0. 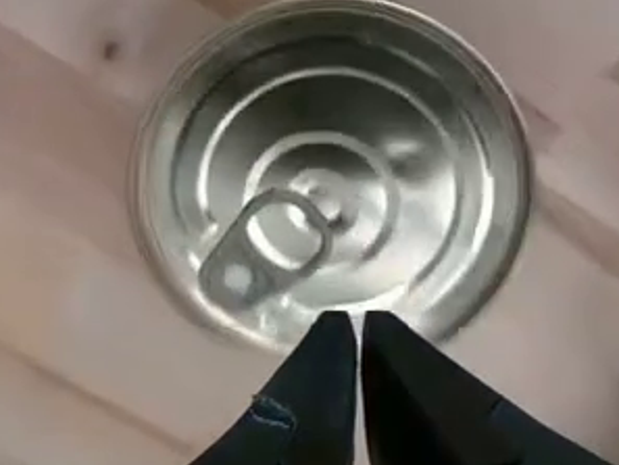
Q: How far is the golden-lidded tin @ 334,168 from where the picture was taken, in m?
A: 0.167
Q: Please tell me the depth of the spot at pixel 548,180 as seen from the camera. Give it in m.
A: 0.179
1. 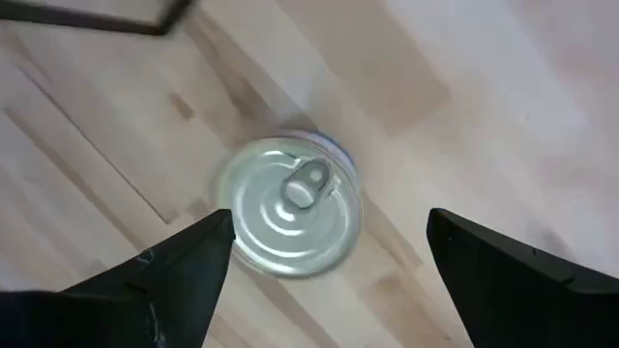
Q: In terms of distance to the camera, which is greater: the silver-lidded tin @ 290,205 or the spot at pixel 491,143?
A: silver-lidded tin @ 290,205
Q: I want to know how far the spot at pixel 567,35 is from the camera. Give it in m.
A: 0.155
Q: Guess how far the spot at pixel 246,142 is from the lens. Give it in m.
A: 0.212
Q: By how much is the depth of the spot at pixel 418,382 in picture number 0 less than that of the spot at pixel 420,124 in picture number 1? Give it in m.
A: 0.104
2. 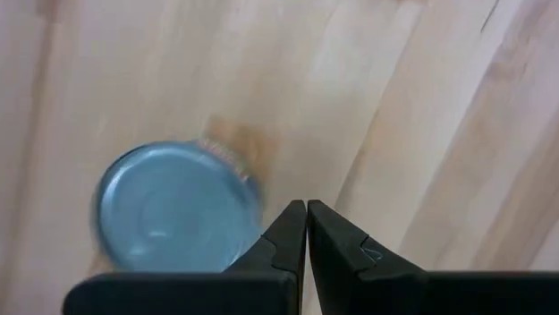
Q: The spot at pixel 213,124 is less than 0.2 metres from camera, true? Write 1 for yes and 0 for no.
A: 1
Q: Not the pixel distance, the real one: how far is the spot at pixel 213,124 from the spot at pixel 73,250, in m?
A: 0.126
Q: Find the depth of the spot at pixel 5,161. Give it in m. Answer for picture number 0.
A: 0.186
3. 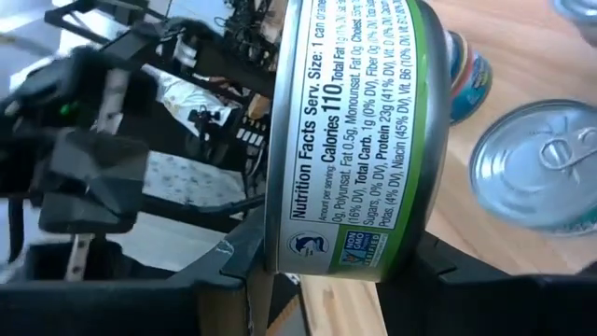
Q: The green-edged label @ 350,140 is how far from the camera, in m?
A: 0.060
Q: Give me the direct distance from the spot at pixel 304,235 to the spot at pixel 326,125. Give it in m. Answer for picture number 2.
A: 0.098
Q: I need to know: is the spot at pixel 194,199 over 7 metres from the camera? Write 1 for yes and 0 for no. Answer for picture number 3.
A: 0
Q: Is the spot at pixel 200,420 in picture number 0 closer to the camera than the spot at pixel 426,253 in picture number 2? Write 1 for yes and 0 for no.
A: 0
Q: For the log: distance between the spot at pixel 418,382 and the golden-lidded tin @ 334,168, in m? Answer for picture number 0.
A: 0.094
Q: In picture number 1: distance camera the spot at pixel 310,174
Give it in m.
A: 0.199
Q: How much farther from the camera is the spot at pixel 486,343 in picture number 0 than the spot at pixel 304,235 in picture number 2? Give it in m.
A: 0.123
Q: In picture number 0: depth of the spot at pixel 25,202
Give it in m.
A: 0.190
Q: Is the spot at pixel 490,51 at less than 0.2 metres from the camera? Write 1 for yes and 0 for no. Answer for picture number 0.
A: 1
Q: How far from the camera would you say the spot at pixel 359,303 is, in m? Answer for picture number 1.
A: 0.234
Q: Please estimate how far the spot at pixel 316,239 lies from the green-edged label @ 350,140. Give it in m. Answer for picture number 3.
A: 0.025
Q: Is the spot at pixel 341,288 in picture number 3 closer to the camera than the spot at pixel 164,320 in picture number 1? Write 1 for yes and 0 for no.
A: 0
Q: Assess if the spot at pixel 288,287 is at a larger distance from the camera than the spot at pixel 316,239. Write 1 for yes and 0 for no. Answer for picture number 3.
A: 1
